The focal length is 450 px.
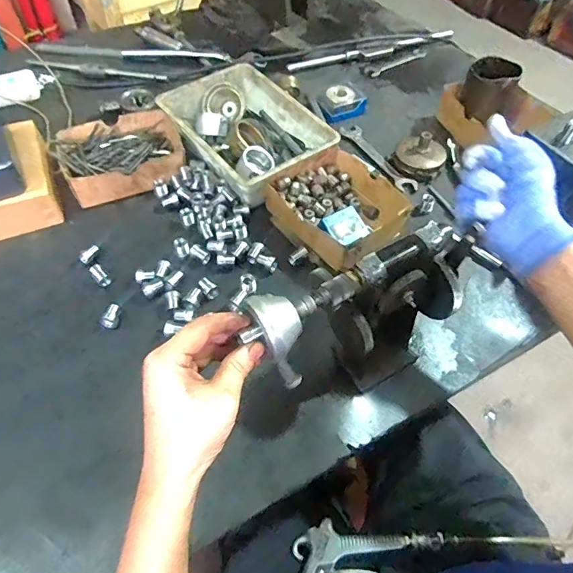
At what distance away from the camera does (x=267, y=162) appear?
25.20 inches

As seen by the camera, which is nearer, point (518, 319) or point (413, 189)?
point (518, 319)

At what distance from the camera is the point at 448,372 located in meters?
0.512

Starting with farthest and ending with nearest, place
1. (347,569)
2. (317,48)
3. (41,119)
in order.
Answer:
(317,48) > (41,119) > (347,569)

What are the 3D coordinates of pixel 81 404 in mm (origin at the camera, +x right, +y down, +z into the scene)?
(-214, 123, 459)

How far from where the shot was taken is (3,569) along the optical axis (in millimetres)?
376

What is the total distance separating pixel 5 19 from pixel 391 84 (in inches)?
78.41

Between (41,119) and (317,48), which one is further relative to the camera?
(317,48)

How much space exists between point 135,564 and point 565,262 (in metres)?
0.410

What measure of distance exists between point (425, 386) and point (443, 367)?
0.035 meters

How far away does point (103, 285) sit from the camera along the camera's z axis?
559 mm

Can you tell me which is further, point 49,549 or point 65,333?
point 65,333

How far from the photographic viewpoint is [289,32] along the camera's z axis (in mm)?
957

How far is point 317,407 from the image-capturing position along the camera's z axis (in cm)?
47.1

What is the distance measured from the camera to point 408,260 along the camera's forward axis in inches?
15.54

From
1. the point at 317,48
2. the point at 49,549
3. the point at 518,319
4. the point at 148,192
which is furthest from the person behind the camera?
the point at 317,48

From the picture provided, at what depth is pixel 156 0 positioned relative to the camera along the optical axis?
194.8 centimetres

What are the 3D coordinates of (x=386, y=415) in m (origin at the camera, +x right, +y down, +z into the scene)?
(0.106, 0.136, 0.477)

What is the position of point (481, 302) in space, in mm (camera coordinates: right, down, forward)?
(245, 20, 570)

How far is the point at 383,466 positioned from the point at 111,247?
0.472 m

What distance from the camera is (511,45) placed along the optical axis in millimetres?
2187

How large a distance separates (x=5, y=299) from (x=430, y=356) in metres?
0.522

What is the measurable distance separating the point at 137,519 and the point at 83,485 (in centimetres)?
16.8
